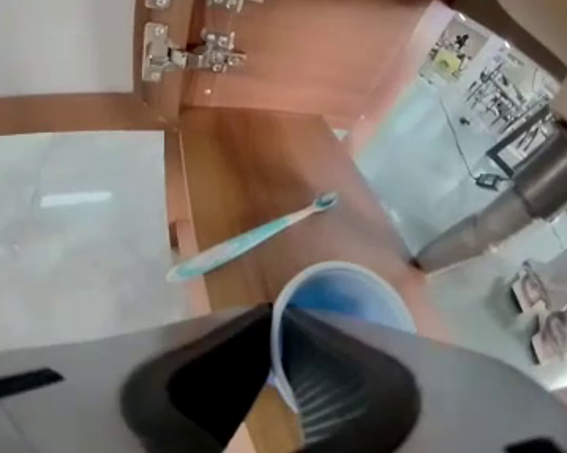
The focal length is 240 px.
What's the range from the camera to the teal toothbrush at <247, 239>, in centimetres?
19.9 centimetres
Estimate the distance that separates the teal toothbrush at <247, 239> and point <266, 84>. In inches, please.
8.2 inches
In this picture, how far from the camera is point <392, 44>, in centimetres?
26.6 centimetres
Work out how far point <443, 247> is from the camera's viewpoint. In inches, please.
7.3 inches
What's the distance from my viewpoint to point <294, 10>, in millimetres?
194 millimetres
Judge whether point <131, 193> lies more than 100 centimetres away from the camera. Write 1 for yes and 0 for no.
0
